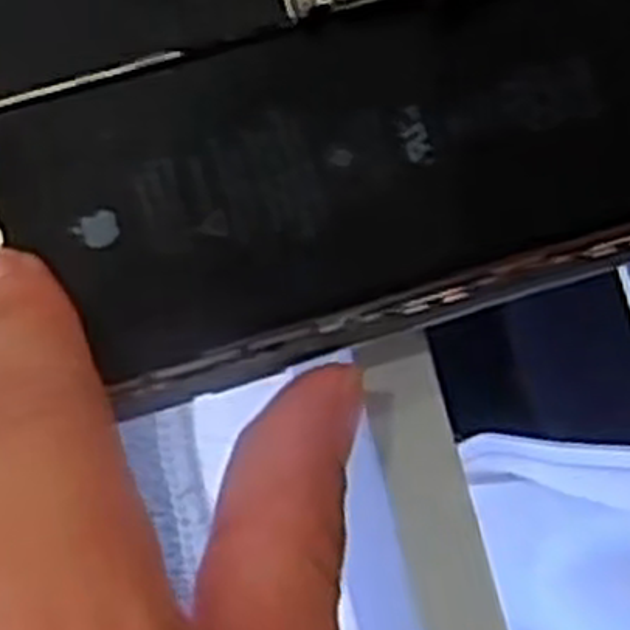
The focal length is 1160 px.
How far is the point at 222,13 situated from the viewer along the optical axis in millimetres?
157

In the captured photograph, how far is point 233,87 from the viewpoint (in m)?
0.156

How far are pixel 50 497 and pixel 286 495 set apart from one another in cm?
3.8

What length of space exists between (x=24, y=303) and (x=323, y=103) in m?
0.050

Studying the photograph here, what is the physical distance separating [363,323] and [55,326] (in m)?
0.044

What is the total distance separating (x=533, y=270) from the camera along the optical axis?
159 millimetres

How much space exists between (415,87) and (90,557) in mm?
86

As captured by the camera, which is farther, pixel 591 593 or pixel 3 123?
pixel 591 593

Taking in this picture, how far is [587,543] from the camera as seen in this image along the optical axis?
27.6cm

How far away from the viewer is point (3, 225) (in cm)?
15.1

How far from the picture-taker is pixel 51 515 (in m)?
0.100

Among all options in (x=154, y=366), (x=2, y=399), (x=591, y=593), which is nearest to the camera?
(x=2, y=399)

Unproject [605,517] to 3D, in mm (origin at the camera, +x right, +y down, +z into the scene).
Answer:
(63, 44, 269)

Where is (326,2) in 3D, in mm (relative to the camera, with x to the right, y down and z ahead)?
(2, -44, 159)

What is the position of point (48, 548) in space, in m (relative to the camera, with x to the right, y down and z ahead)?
(-0.022, 0.019, 0.097)

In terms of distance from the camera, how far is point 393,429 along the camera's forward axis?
16.9cm

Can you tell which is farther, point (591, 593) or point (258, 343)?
point (591, 593)

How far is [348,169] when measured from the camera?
0.156 meters

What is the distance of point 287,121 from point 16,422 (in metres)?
0.064

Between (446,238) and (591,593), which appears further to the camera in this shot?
(591,593)

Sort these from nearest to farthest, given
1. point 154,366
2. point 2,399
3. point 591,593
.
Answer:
1. point 2,399
2. point 154,366
3. point 591,593

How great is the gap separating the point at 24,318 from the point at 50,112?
35 mm

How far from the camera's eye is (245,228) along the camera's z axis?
153 millimetres
